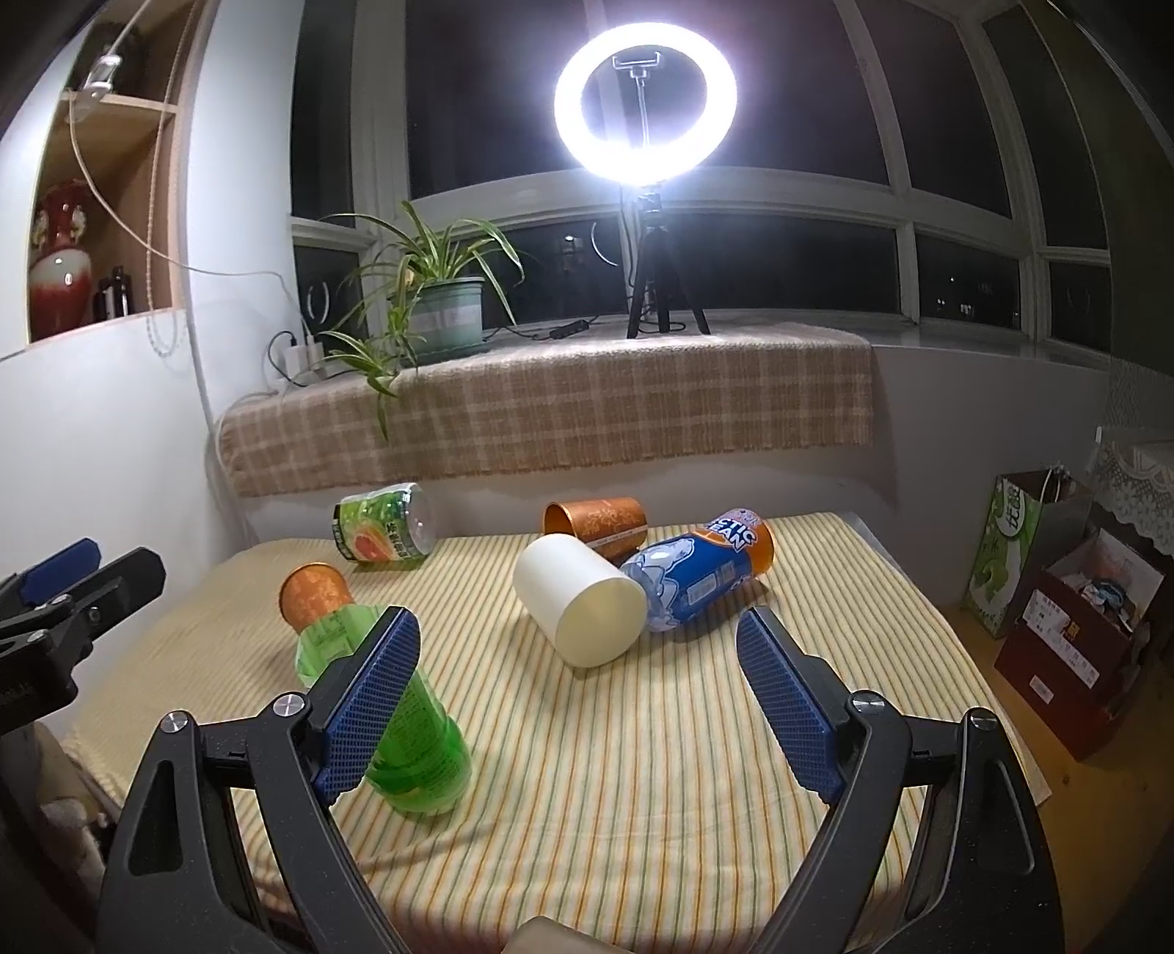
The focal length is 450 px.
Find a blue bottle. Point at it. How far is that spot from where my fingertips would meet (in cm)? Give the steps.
Where the fingertips would meet: at (582, 611), depth ≈ 12.9 cm
Blue bottle: at (698, 577), depth ≈ 31.6 cm
Forward = object depth - fingertip depth = 31.6 - 12.9 = 18.7 cm
Right of the fingertips ≈ 8.6 cm
Down from the fingertips ≈ 2.9 cm
Total distance = sqrt(forward^2 + right^2 + down^2) = sqrt(18.7^2 + 8.6^2 + 2.9^2) = 20.8 cm
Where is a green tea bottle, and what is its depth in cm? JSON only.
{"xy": [422, 748], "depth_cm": 18.7}
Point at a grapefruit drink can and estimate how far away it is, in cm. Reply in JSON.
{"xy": [386, 527], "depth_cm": 42.9}
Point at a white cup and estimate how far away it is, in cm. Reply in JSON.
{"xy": [580, 607], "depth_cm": 28.5}
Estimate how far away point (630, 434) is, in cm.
50.1
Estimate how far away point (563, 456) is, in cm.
51.5
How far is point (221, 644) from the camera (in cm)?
33.2
